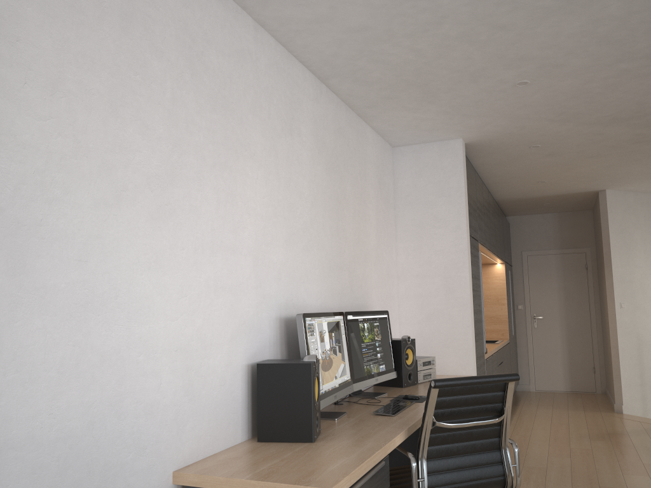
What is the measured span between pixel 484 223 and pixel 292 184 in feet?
11.1

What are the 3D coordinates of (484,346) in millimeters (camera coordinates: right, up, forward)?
(1469, -947, 5202)

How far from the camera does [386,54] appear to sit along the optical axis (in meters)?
3.13

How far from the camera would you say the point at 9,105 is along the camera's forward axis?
1.46 m

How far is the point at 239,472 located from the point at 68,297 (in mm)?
839

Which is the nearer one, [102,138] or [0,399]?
[0,399]

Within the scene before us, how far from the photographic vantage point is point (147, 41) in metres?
1.99

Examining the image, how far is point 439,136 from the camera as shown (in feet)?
15.3

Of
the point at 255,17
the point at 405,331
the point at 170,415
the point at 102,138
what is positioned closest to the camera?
the point at 102,138

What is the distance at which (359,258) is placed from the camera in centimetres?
394

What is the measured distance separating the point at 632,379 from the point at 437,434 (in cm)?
539

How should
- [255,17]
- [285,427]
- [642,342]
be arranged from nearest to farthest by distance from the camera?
1. [285,427]
2. [255,17]
3. [642,342]

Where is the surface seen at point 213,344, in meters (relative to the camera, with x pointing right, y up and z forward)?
(-0.45, -0.40, 2.24)

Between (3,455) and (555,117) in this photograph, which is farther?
(555,117)

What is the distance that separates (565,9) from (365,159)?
180 centimetres

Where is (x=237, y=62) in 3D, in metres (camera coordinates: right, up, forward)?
(-0.40, 0.82, 2.56)

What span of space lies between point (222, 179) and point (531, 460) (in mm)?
3819

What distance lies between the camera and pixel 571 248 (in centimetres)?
853

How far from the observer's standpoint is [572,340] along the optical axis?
8.40 metres

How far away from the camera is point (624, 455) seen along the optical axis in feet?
15.9

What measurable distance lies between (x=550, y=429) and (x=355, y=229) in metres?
3.57

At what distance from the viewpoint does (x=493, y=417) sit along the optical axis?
8.58 feet

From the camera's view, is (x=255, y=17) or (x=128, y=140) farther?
(x=255, y=17)
